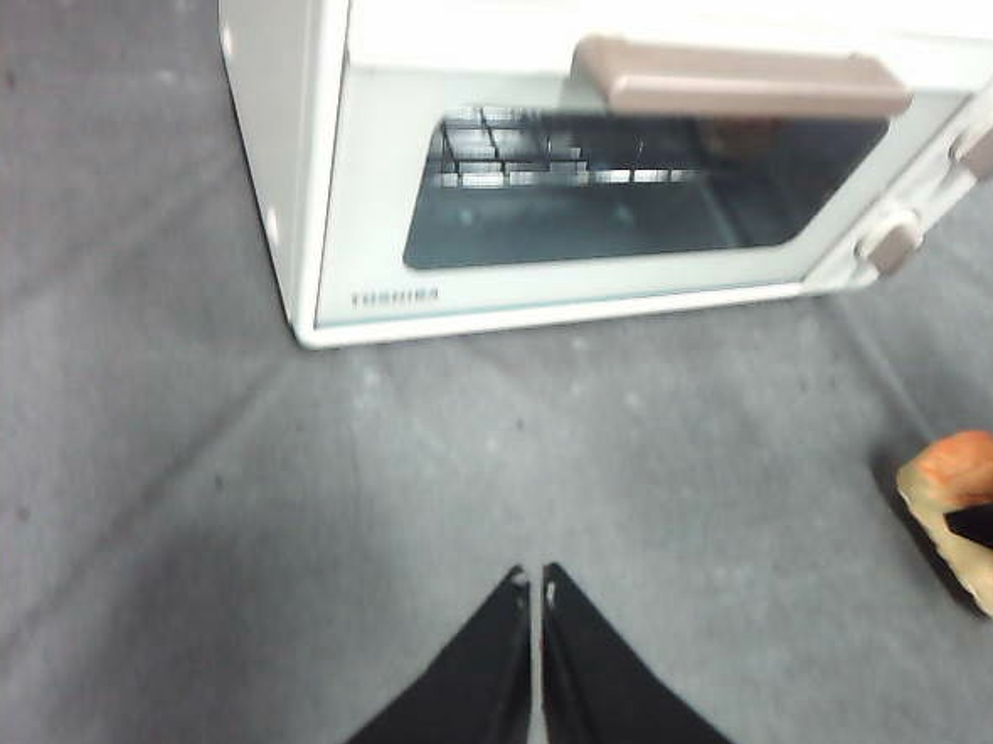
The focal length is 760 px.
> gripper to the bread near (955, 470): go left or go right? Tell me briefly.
Pretty sure it's right.
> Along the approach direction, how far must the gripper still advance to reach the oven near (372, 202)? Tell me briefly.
It's 6.9 inches.
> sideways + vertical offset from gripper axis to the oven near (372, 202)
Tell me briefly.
2.4 inches left and 1.7 inches up should do it.
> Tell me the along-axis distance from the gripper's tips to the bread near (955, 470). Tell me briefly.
Estimated 9.9 inches.
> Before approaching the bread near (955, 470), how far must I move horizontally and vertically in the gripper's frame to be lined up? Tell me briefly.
Go 8.6 inches right and 4.0 inches down.
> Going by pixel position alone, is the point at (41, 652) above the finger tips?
No.
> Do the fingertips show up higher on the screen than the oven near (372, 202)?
No.
